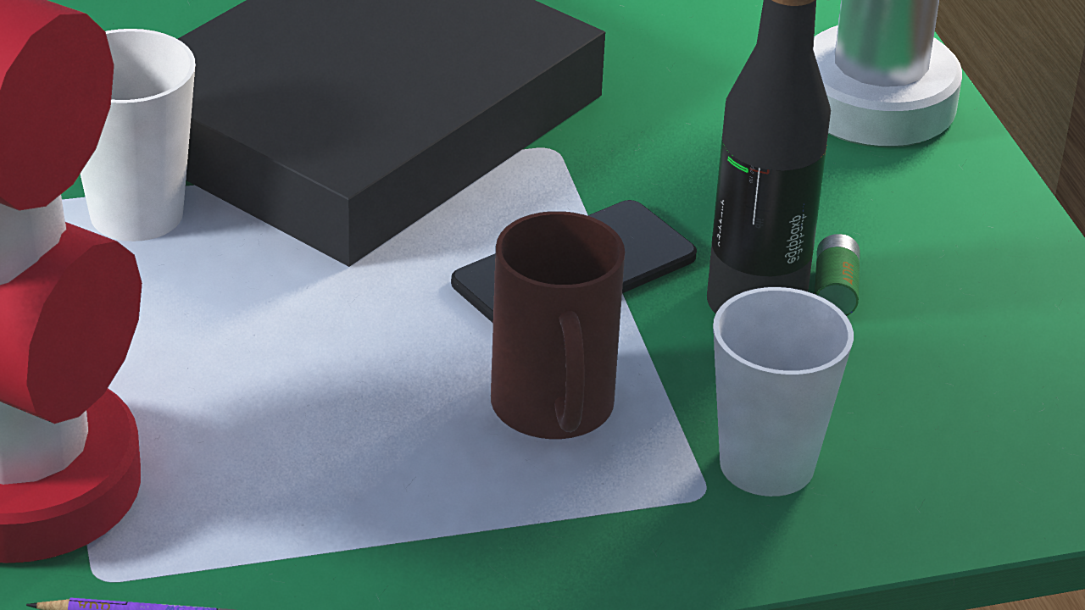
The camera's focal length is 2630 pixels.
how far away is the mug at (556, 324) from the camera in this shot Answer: 4.6 ft
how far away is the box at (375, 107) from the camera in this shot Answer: 5.3 ft
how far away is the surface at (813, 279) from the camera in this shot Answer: 5.2 ft
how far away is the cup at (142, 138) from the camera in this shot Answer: 5.1 ft
